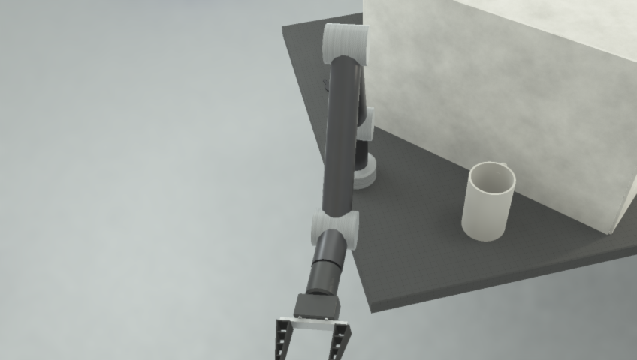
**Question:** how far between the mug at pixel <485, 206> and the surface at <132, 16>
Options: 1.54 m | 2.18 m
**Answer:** 2.18 m

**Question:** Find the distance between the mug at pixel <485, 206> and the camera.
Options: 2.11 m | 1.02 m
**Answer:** 1.02 m

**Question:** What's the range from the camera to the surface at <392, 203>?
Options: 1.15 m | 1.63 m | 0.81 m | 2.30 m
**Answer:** 1.15 m

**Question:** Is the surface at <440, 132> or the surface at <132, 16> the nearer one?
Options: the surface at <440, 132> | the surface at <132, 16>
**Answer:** the surface at <440, 132>

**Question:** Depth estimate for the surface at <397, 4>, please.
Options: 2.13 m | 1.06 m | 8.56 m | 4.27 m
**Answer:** 1.06 m

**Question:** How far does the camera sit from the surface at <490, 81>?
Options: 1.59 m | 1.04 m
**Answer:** 1.04 m

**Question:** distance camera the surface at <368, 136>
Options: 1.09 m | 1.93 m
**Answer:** 1.09 m

